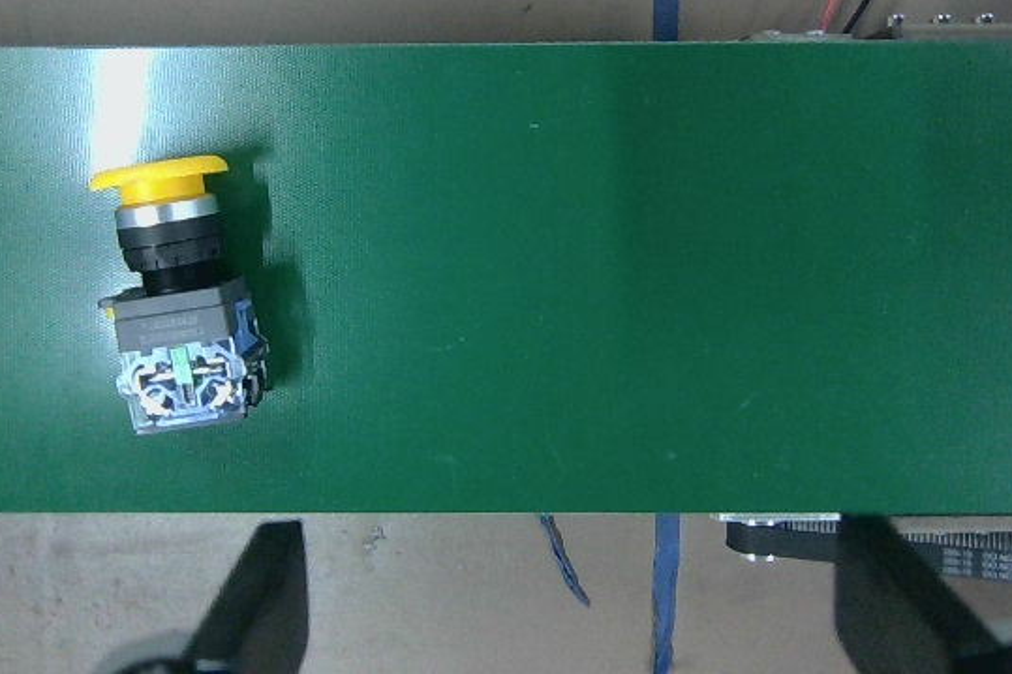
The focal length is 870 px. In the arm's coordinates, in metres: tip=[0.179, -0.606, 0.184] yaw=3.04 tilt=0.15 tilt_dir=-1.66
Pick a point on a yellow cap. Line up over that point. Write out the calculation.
Yellow cap: at (162, 181)
Going straight down, the gripper lands at: (541, 416)
Error right in the picture ≈ -0.111 m
Error up in the picture ≈ 0.077 m
Picture right, in the arm's axes = (cos(yaw), sin(yaw)) = (cos(3.04), sin(3.04)) = (-0.995, 0.101)
Picture up, in the arm's axes = (-sin(yaw), cos(yaw)) = (-0.101, -0.995)
Move = error right × picture right + error up × picture up = -0.111 × (-0.995, 0.101) + 0.077 × (-0.101, -0.995) = (0.103, -0.088) m
New position = tip + move = (0.179, -0.606) + (0.103, -0.088) = (0.282, -0.694) m
Distance to move = √(0.103² + (-0.088)²) = 0.135 m
Lined up already (within 0.02 m)? 0.135 ≥ 0.02, so no
